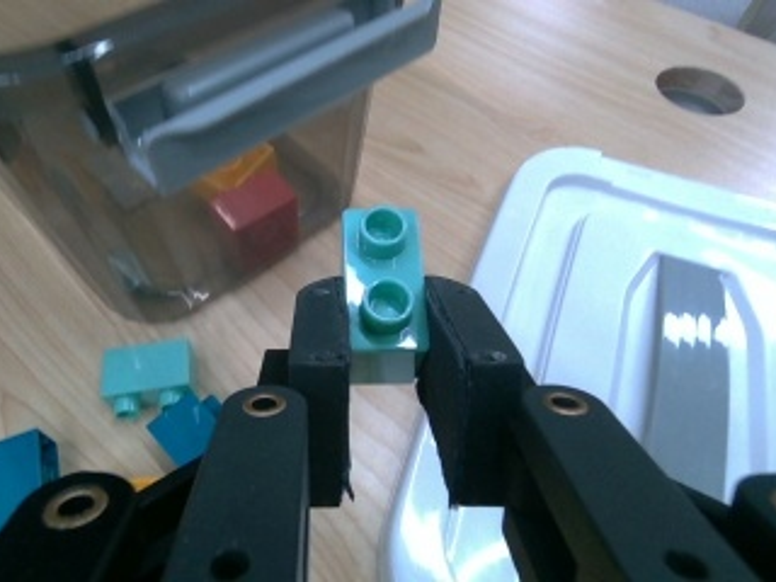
To reach the blue brick at <381, 267>, does the container at <200, 83> need to go left or right, judging by the image?
right

relative to the container at <200, 83>, is the teal brick at <146, 369> down or up in the photo
down

Horizontally in the image, is the teal brick at <146, 369> on the left or the right of the blue brick at <381, 267>?
left

Is the teal brick at <146, 369> over 1 cm wide?
Yes.

Can you tell whether the teal brick at <146, 369> is farther from the camera or closer to it than the container at <200, 83>?
farther

To get to the blue brick at <381, 267>, which way along the depth axis does the teal brick at <146, 369> move, closer to the camera or farther from it?
closer

